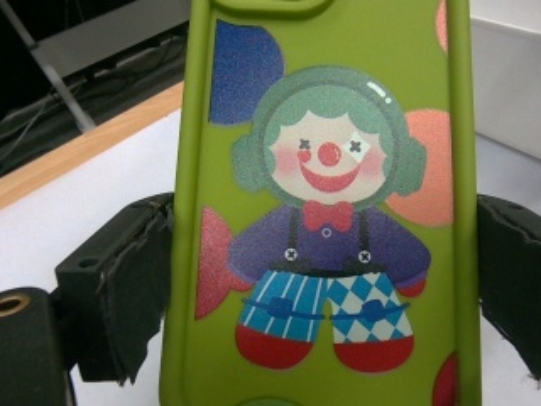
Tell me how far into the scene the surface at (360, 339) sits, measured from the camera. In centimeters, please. Somewhere near 8.1 centimeters.
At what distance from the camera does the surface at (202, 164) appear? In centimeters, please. Somewhere near 8.8 centimeters.
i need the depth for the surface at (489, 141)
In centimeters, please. About 29.3 centimeters.
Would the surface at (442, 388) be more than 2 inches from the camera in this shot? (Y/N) Y.
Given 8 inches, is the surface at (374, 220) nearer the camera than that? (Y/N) Y.
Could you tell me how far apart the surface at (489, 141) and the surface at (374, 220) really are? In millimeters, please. Just about 267 millimeters.
